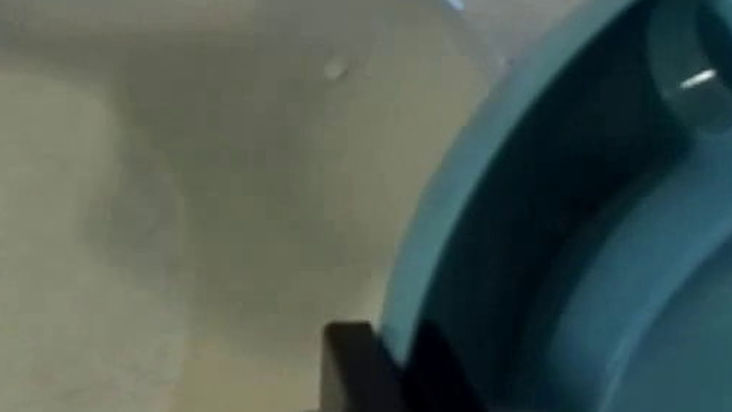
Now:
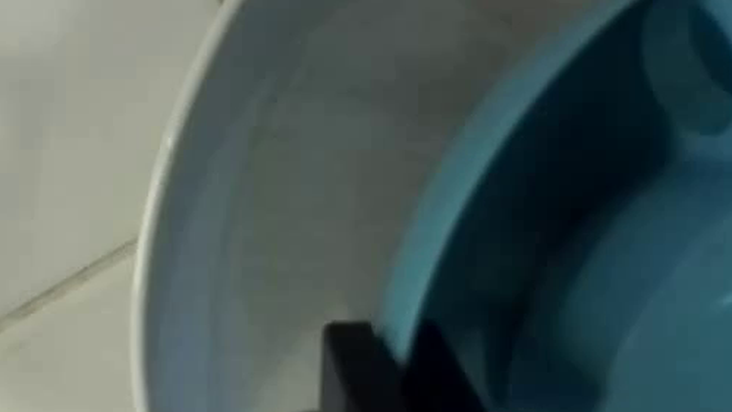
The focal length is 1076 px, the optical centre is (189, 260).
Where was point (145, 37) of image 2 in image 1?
out of view
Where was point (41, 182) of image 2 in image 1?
out of view
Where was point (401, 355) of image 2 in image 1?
on the gripper
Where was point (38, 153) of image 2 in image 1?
out of view
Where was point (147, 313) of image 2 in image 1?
out of view
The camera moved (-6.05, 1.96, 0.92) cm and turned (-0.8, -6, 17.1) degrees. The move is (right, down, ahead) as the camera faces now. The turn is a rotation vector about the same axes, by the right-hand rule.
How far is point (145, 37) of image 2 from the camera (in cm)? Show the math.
Same point in image 1: out of view, so can't triangulate
Depth ~ 21.2 cm
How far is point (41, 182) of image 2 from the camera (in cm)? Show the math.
Same point in image 1: out of view, so can't triangulate
Depth ~ 21.2 cm
